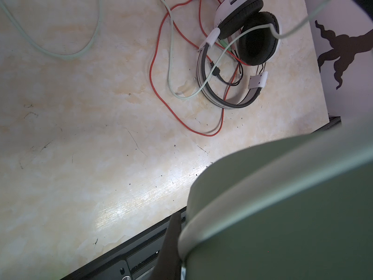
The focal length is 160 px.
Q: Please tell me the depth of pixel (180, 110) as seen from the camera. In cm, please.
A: Looking through the camera, pixel (180, 110) is about 32.6cm away.
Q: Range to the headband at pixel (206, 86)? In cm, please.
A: The picture puts the headband at pixel (206, 86) at a depth of 31.6cm.
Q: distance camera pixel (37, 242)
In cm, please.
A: From where the picture was taken, pixel (37, 242) is about 22.6cm away.
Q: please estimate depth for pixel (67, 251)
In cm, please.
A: The z-distance from the camera to pixel (67, 251) is 24.1cm.
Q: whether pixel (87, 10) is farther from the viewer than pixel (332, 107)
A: no
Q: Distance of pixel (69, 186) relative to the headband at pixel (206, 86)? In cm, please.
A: The Euclidean distance from the headband at pixel (206, 86) to pixel (69, 186) measures 28.9cm.
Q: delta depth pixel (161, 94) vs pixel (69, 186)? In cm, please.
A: The distance from the camera to pixel (161, 94) exceeds that to pixel (69, 186) by 6.6cm.
